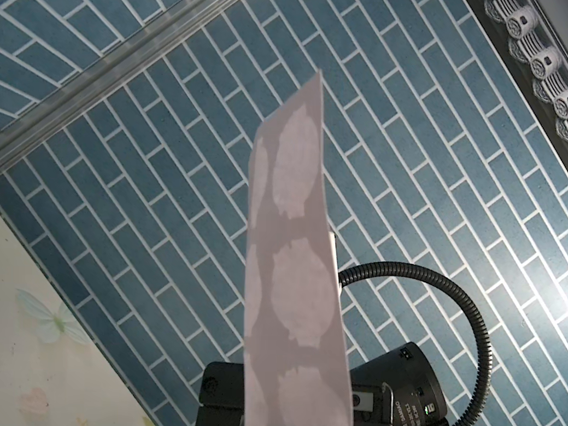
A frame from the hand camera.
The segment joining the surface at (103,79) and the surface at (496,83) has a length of 67.9cm.
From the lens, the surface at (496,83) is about 65.4cm away.
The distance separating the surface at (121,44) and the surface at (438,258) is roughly 63.0cm.
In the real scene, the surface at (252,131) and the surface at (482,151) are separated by 42.0cm, point to point.
